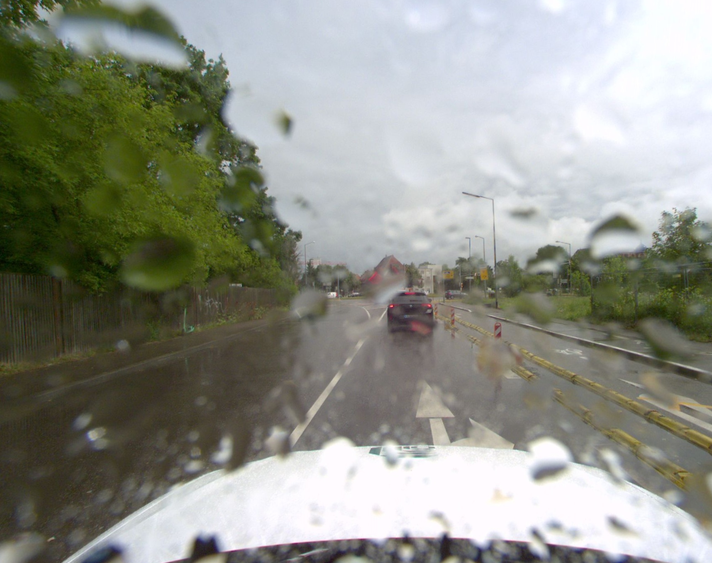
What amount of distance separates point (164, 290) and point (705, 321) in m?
17.7

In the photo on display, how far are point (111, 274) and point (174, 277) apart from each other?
3680 millimetres

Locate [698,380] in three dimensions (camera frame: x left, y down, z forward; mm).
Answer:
(-5670, 1611, 6043)

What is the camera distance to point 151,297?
1525 cm

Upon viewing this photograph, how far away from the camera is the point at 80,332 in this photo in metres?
11.6

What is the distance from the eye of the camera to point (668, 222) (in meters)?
19.7

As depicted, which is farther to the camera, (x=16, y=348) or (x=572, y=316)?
(x=572, y=316)

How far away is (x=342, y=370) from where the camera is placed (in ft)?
26.2

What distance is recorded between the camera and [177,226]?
469 inches

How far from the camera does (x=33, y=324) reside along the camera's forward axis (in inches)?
399

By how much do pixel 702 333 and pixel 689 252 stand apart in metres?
11.5

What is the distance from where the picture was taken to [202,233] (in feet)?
41.4

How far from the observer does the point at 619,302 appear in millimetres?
14445

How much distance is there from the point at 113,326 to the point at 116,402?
2.24 metres

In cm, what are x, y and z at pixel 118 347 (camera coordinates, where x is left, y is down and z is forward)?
(683, 192, 1252)

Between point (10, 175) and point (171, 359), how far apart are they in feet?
19.5

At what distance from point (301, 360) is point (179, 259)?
6.91 meters

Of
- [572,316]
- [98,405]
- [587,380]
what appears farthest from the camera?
[572,316]

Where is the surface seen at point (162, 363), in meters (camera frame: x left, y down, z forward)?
(4.70, 2.00, 10.41)

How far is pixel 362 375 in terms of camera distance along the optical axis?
294 inches

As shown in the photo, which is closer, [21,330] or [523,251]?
[21,330]

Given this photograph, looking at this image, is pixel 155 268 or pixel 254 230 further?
pixel 254 230

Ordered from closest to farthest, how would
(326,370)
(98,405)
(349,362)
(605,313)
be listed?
(326,370) → (349,362) → (98,405) → (605,313)
